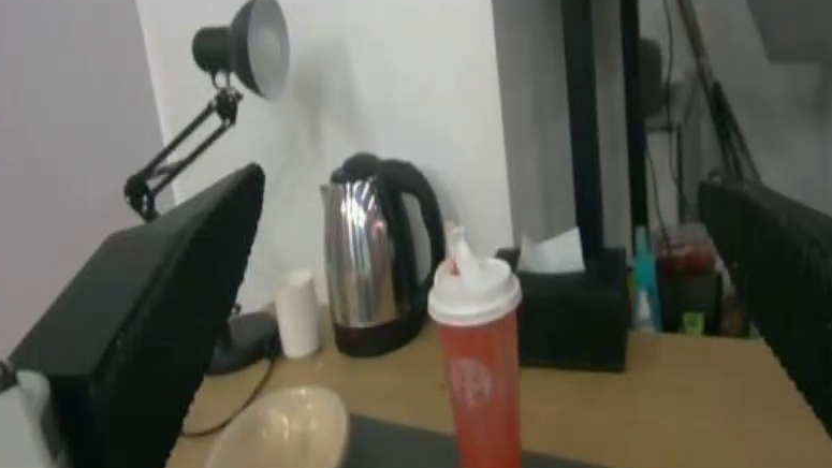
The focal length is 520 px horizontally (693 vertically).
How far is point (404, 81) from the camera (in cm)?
88.1
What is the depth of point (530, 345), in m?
0.731
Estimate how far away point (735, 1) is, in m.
2.788
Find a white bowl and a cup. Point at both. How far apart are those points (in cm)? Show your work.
White bowl: pixel (276, 461), depth ~ 59.7 cm
Cup: pixel (294, 300), depth ~ 84.8 cm
Offset across the image ~ 10.7 cm
Depth offset = 84.8 - 59.7 = 25.1 cm
Straight-line distance = sqrt(offset across the image**2 + depth offset**2) = sqrt(10.7**2 + 25.1**2) = 27.3 cm
